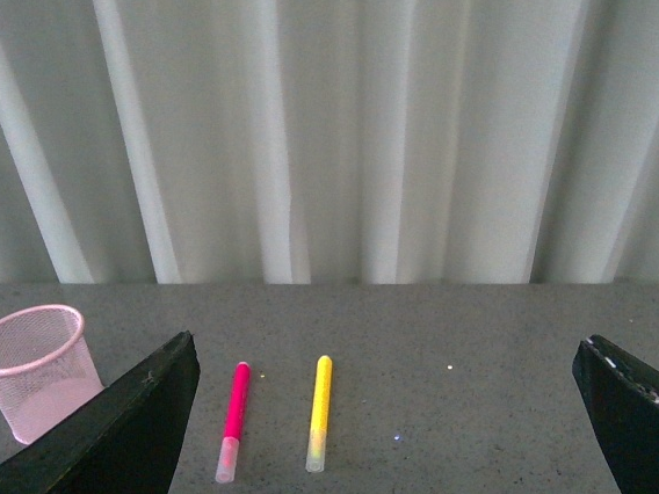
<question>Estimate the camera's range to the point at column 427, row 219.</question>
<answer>0.639 m from the camera.</answer>
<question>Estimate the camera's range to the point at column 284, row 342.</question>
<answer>0.547 m from the camera.</answer>
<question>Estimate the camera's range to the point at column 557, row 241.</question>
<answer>0.648 m from the camera.</answer>
